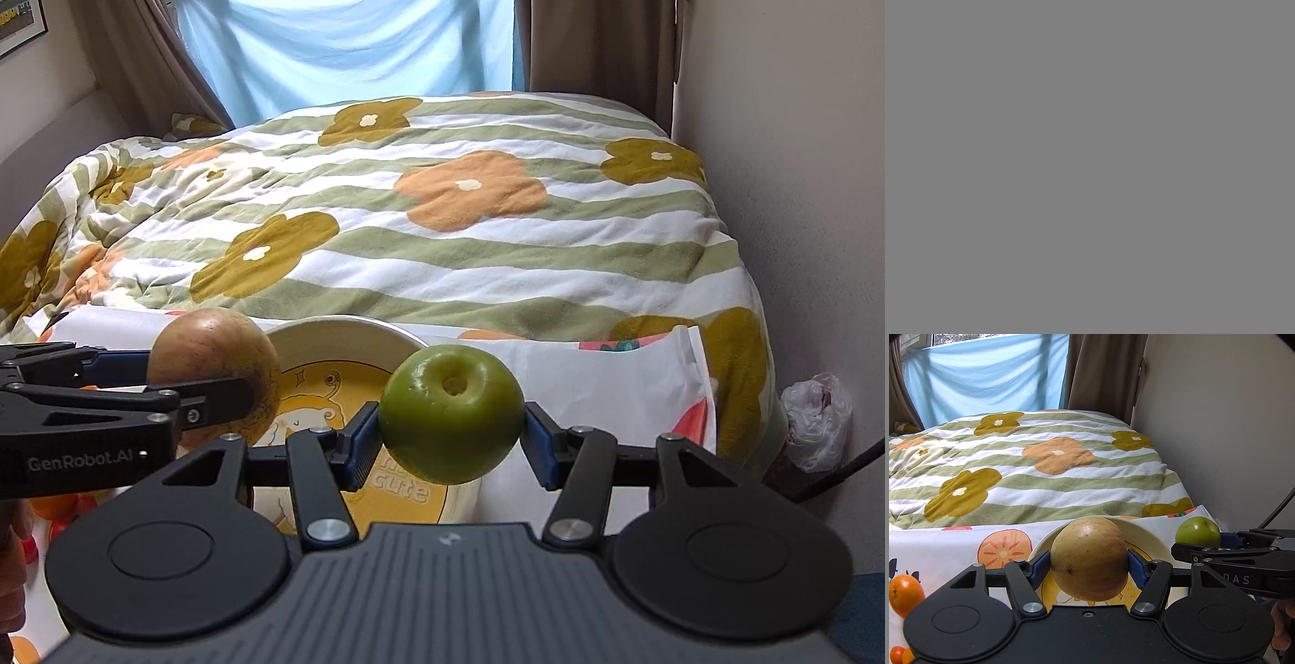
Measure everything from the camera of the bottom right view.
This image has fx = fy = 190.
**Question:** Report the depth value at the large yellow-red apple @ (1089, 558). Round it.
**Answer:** The depth at the large yellow-red apple @ (1089, 558) is 12 cm.

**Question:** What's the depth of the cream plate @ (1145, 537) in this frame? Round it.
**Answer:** In camera coordinates, the cream plate @ (1145, 537) has a depth of 26 cm.

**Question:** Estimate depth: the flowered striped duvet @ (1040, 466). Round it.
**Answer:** In camera coordinates, the flowered striped duvet @ (1040, 466) has a depth of 67 cm.

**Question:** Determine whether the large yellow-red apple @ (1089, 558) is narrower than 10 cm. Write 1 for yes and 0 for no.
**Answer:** 1

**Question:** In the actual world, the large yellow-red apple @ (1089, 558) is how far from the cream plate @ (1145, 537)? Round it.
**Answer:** The estimated distance from the cream plate @ (1145, 537) to the large yellow-red apple @ (1089, 558) is 16 cm.

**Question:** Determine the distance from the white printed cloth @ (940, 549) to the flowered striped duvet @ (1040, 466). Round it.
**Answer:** The real-world distance between the white printed cloth @ (940, 549) and the flowered striped duvet @ (1040, 466) is approximately 51 cm.

